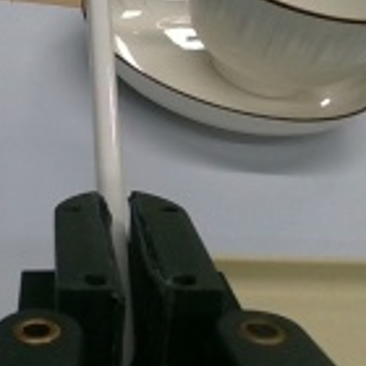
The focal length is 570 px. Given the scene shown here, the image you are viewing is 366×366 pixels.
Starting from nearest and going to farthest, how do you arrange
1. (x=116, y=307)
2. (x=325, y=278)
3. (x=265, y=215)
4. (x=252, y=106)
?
(x=116, y=307) < (x=325, y=278) < (x=265, y=215) < (x=252, y=106)

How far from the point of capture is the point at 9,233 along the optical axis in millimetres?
224

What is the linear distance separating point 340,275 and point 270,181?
2.66 inches

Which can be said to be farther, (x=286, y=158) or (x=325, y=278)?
(x=286, y=158)

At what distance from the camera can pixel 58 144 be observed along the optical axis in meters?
0.28

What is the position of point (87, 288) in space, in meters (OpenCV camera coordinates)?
(-0.013, 0.015, 0.077)

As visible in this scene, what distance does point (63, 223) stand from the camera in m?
0.10

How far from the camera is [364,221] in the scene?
11.84 inches

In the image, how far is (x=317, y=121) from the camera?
11.73 inches

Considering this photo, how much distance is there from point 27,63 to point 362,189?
195 mm

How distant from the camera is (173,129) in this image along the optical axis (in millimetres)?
314

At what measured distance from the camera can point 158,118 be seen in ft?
1.04

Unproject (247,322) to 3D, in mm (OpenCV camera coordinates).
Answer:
(8, 18, 77)

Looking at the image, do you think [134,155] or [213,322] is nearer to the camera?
[213,322]

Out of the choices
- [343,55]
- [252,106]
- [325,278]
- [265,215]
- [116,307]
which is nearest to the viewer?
[116,307]

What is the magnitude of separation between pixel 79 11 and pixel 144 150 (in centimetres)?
14.9

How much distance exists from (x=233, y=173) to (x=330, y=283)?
75 millimetres

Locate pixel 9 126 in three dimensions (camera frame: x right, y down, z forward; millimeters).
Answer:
(-86, -28, 275)

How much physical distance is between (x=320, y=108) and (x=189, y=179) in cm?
9.8

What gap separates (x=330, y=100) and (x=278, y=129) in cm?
5.9

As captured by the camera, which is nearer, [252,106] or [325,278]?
[325,278]

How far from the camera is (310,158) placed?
328 millimetres

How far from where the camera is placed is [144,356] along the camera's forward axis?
0.09 meters
